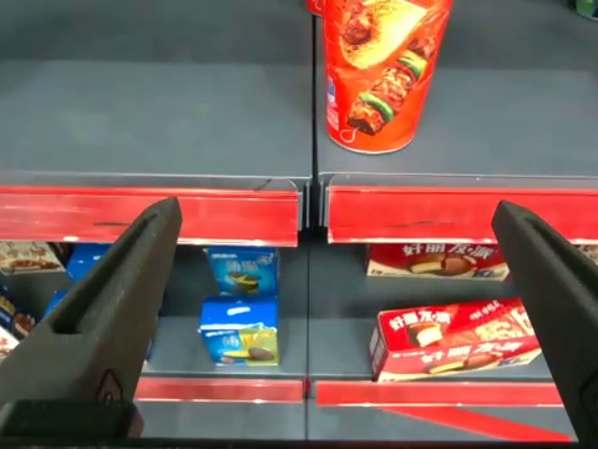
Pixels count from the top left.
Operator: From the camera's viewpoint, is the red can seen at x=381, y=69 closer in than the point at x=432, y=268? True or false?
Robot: true
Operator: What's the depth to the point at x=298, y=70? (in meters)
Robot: 0.338 meters
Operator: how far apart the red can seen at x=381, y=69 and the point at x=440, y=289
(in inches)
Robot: 19.1 inches
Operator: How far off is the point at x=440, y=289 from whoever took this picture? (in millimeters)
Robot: 641 millimeters
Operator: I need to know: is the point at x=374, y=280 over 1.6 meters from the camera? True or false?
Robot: false
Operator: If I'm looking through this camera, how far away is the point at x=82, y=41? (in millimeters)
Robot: 373 millimeters
